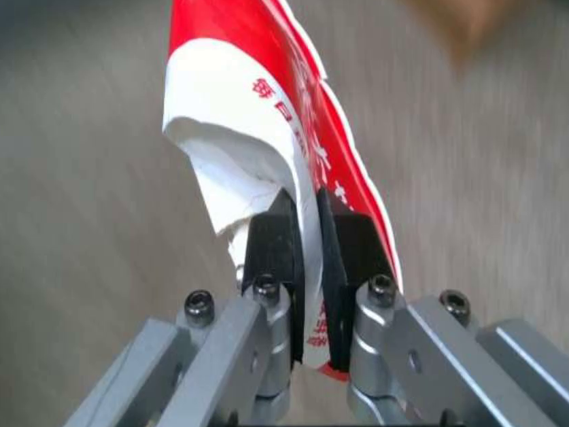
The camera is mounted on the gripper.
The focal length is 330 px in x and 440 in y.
Looking at this photo, what's the depth of the point at (415, 137)?
Options: 43 centimetres | 9 centimetres | 15 centimetres | 25 centimetres
43 centimetres

Looking at this photo, what's the depth of the point at (360, 46)?
Options: 32 centimetres | 15 centimetres | 46 centimetres | 22 centimetres
46 centimetres

Looking at this photo, what's the depth of the point at (281, 185)?
Options: 12 centimetres | 28 centimetres | 18 centimetres
12 centimetres

Looking at this photo, what's the depth of the point at (267, 107)?
Options: 6 centimetres | 38 centimetres | 11 centimetres | 21 centimetres
11 centimetres

Looking at this photo, what's the depth of the point at (349, 73)?
Options: 77 centimetres | 44 centimetres
44 centimetres

Looking at this photo, what's the depth of the point at (246, 110)?
Options: 7 centimetres | 11 centimetres
11 centimetres

Where along the depth axis is the point at (298, 174), counting from the camera?
Options: 6 centimetres | 12 centimetres
12 centimetres

